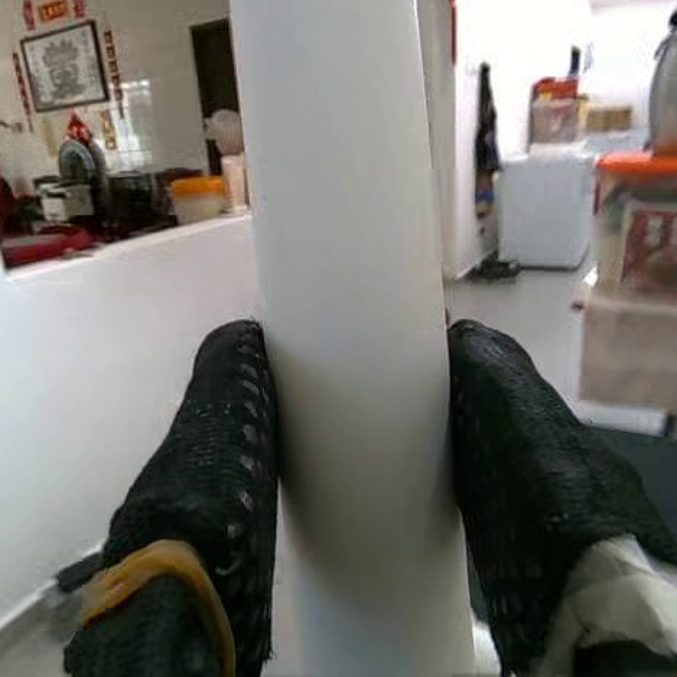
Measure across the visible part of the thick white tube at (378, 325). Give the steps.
Physical size ≈ 2.5 cm
Edge pixels: (266, 337), (443, 319)
Size in the image = √((443 − 266)² + (337 − 319)²) = 178 px
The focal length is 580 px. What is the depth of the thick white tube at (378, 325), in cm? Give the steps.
Depth = focal length × physical size / size in the image = 580 × 2.5 / 178 = 8.1 cm
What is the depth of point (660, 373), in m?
0.956
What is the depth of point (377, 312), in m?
0.078
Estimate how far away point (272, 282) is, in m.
0.082
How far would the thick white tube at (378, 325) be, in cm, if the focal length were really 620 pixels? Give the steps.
Depth = focal length × physical size / size in the image = 620 × 2.5 / 178 = 8.7 cm
